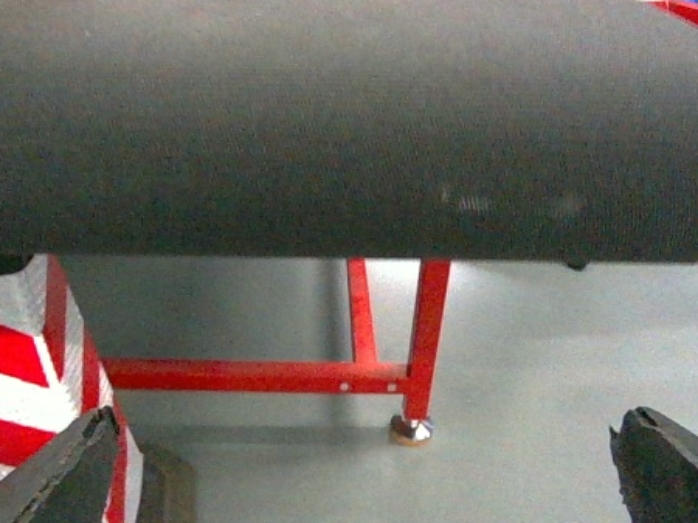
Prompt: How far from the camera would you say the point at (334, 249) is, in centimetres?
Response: ~22.3 cm

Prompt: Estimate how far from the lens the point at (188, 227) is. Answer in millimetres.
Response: ~211 mm

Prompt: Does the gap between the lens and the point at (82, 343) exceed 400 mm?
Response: yep

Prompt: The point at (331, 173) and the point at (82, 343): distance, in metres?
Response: ~0.661 m

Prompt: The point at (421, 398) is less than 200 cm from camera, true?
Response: yep

